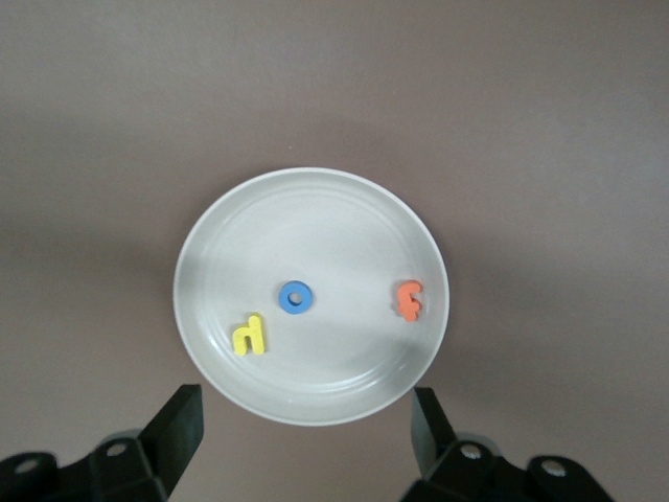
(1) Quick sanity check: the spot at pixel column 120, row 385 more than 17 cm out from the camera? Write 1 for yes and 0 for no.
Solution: 1
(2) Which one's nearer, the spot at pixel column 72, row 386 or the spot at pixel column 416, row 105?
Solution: Should be the spot at pixel column 416, row 105.
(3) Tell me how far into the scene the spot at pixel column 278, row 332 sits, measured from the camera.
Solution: Its depth is about 32.1 cm.
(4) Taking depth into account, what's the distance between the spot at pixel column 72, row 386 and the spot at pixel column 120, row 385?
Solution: Close to 4.2 cm.
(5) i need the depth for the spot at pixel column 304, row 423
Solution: The camera is 31.9 cm from the spot at pixel column 304, row 423.
